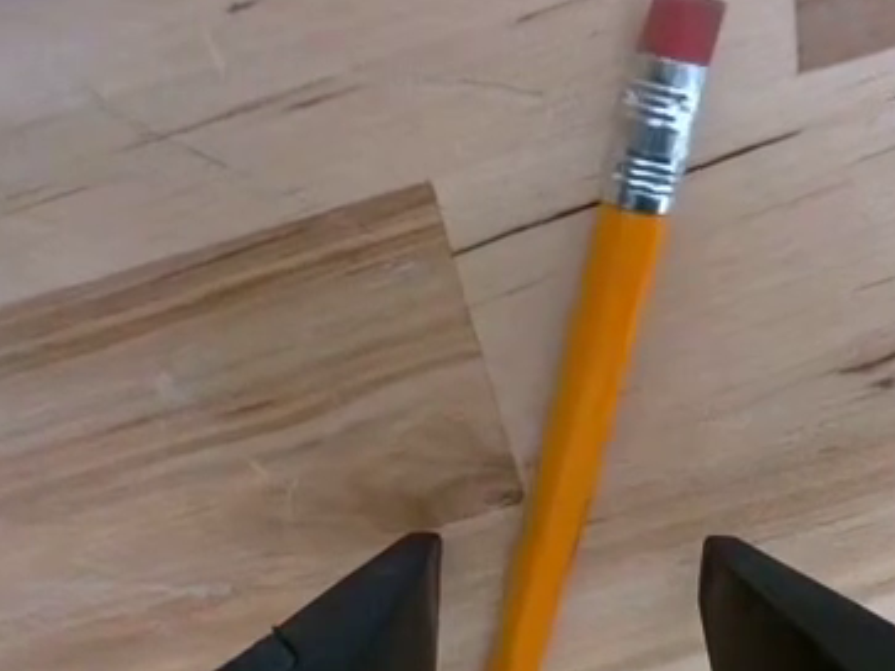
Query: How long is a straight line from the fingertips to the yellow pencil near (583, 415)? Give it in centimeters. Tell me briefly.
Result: From the end effector fingertips to the yellow pencil near (583, 415) it is 2.6 centimeters.
